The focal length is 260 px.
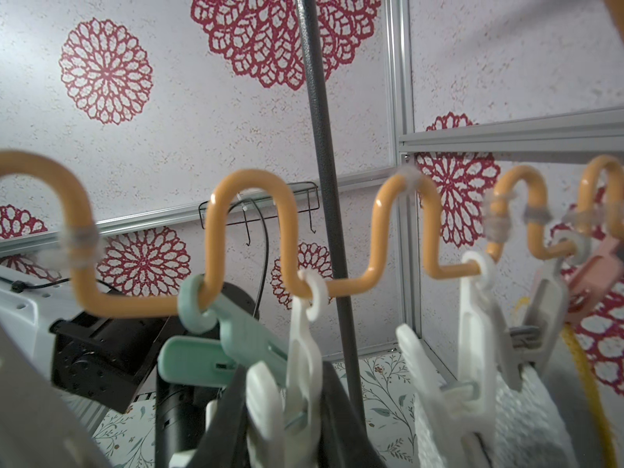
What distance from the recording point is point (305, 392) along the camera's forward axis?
0.08 meters

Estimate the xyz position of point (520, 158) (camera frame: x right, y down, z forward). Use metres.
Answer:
(0.248, -0.085, 0.341)

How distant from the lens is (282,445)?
0.06 m

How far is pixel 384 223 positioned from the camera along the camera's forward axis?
0.331ft

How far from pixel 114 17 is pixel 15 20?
17.8 centimetres

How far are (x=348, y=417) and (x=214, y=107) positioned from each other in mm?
560

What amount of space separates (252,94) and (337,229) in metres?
0.38

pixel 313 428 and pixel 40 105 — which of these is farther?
pixel 40 105

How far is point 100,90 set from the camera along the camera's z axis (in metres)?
0.46

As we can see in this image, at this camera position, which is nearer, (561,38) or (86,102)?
(561,38)

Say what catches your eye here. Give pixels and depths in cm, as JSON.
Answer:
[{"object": "white plastic clothespin", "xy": [301, 364], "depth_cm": 8.1}]

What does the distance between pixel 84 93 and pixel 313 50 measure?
51.8cm

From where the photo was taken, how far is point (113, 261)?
54.9 centimetres

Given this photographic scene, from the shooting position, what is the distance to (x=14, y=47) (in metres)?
0.42

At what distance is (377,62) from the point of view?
1.753 feet

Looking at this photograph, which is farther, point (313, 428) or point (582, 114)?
point (582, 114)

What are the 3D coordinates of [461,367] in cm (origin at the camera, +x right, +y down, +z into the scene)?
(6.2, 5.2, 11.8)

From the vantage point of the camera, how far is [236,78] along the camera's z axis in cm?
49.7
